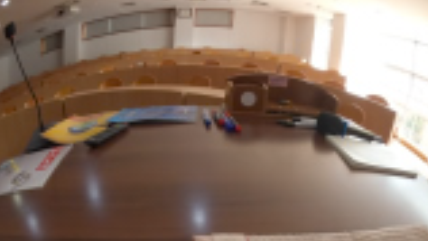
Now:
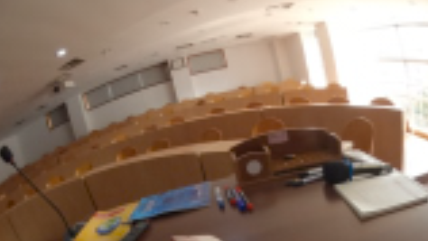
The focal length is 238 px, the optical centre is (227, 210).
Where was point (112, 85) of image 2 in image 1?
[113, 20]
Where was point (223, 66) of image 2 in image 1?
[228, 26]
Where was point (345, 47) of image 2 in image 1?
[356, 42]
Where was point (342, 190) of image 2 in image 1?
[334, 140]
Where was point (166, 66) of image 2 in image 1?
[173, 12]
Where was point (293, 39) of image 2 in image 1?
[307, 20]
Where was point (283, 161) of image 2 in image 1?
[277, 103]
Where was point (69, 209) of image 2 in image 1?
hidden
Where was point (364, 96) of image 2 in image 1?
[361, 89]
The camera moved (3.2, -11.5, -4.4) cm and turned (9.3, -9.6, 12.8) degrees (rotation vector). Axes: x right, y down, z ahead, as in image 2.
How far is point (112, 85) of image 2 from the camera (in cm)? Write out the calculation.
In image 1: (113, 20)
Lens distortion: too large to triangulate
Depth ≈ 593.2 cm
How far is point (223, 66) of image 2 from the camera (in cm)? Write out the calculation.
In image 1: (228, 26)
Lens distortion: too large to triangulate
Depth ≈ 606.9 cm
